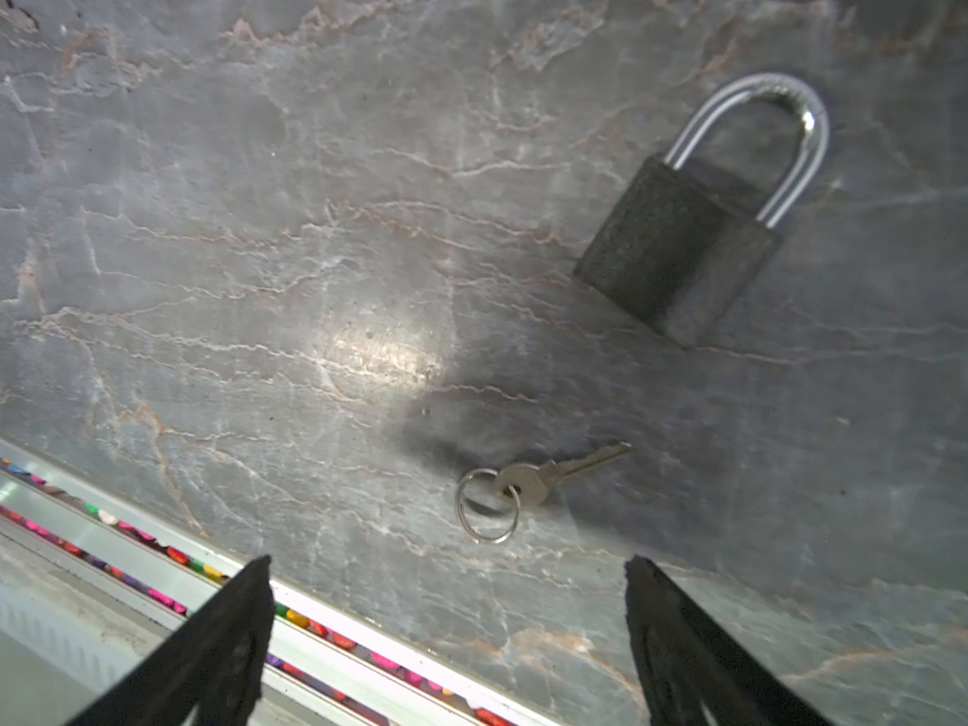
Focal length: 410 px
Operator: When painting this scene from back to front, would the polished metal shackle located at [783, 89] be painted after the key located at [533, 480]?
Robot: Yes
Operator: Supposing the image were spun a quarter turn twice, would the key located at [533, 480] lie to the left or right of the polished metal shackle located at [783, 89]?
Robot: Right
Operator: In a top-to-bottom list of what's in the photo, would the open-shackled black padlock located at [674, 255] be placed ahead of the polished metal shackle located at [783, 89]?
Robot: No
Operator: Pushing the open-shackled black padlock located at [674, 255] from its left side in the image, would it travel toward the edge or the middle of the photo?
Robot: The edge
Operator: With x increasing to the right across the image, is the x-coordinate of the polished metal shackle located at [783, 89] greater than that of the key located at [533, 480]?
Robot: Yes
